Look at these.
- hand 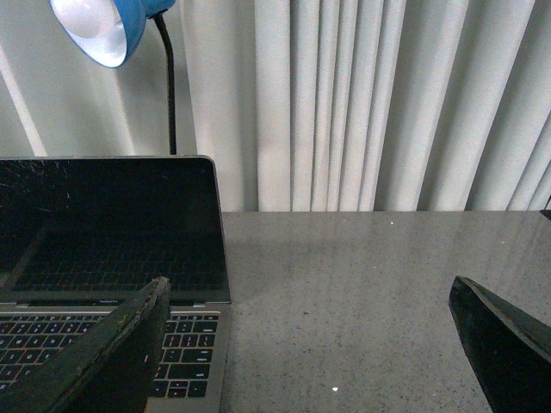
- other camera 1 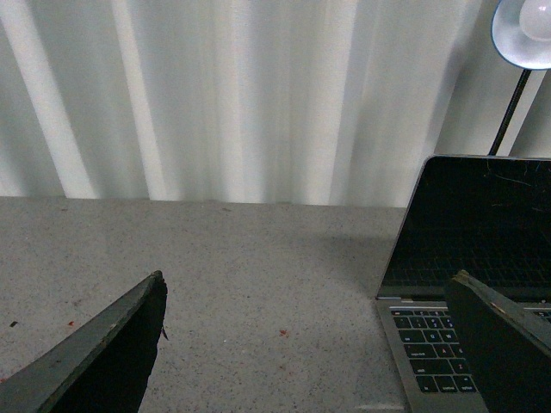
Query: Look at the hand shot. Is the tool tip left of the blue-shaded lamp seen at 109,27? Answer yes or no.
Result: no
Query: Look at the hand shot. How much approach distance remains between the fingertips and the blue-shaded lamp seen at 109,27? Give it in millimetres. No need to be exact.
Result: 332
